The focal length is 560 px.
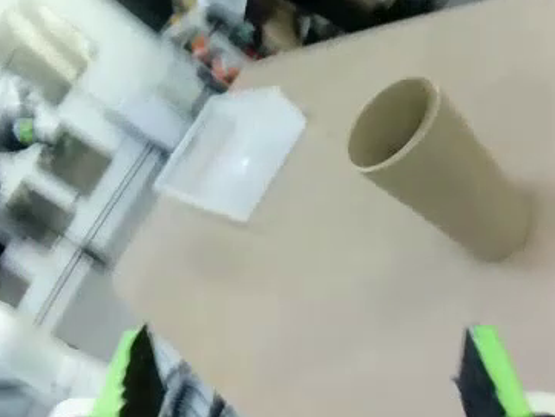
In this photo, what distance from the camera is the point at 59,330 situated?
4039mm

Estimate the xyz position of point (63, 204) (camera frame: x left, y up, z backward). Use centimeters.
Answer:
(165.5, 1.5, -410.7)

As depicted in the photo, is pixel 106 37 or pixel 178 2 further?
pixel 106 37

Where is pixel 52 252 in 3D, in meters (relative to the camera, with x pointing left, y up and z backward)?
(1.744, -0.354, -4.097)

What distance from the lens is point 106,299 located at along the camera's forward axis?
3630 millimetres

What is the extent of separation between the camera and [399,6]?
8.259 ft

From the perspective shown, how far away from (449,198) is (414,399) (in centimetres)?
17.4

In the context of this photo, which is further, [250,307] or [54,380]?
[54,380]

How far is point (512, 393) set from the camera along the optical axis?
0.323 feet

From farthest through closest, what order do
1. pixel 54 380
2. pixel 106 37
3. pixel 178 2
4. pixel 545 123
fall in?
pixel 106 37
pixel 178 2
pixel 54 380
pixel 545 123

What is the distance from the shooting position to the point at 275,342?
62.2 centimetres

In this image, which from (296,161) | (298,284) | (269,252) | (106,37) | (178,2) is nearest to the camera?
(298,284)

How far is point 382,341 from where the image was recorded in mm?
504

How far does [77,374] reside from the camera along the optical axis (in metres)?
0.95

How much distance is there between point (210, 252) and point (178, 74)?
3792mm

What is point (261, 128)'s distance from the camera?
38.83 inches

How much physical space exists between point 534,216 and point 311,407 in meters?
0.28

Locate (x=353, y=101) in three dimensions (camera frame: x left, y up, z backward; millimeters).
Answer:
(-109, 152, -785)

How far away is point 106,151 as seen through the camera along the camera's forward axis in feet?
13.84

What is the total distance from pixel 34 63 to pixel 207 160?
3430 millimetres

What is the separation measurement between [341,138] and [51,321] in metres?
3.99

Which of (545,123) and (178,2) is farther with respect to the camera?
(178,2)

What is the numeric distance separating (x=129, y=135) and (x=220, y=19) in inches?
60.28
